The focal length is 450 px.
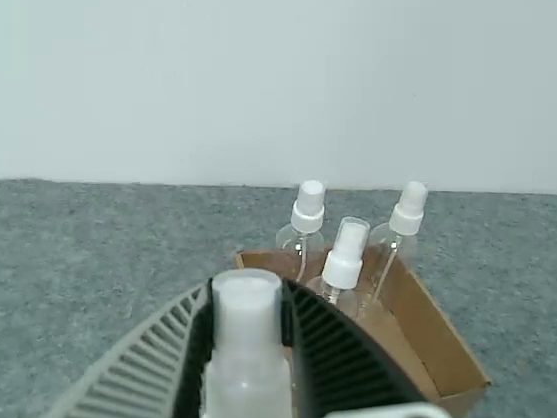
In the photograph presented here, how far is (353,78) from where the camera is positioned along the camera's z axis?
547 mm

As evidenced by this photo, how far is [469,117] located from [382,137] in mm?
116

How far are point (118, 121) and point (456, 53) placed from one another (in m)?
0.41

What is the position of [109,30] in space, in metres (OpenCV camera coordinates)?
(-0.178, -0.188, 0.481)

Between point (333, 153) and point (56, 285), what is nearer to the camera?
point (56, 285)

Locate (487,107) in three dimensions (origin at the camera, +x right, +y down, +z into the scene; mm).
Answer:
(270, -131, 591)

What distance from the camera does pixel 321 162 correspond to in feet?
2.00

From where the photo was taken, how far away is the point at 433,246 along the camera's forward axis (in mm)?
536

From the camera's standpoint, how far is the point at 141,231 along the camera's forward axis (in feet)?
1.72

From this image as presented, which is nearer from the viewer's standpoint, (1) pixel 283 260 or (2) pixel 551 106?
(1) pixel 283 260

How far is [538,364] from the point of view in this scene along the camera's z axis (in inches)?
17.20

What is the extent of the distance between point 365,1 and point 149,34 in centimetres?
23.5

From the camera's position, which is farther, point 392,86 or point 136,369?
point 392,86

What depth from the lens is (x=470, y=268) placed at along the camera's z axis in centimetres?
52.0

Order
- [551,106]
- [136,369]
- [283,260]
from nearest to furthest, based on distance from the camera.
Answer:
[136,369] < [283,260] < [551,106]

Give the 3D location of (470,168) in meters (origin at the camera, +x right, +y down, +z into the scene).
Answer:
(0.271, -0.057, 0.642)

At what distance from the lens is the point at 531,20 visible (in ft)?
1.72

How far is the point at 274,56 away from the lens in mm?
518

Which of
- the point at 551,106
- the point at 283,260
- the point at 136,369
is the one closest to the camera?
the point at 136,369

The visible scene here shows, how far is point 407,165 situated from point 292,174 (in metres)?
0.16

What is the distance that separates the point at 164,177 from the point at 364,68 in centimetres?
28.8

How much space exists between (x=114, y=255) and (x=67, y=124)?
17.1cm

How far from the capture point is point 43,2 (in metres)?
0.46
